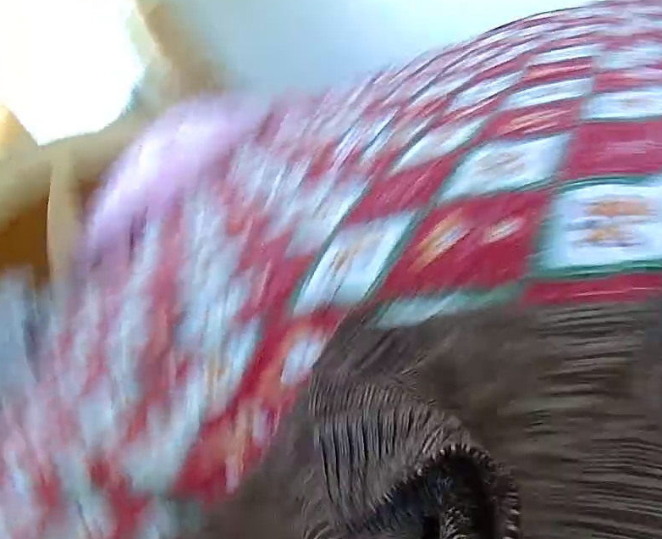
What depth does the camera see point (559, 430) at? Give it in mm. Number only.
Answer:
164
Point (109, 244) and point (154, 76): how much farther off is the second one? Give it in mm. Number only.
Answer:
468
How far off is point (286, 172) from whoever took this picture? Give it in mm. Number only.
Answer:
818
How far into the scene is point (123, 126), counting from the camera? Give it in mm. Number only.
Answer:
1674
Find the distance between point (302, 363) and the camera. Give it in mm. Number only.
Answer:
312
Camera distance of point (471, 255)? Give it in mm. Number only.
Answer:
296
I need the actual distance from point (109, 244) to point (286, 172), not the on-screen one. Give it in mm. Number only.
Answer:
757
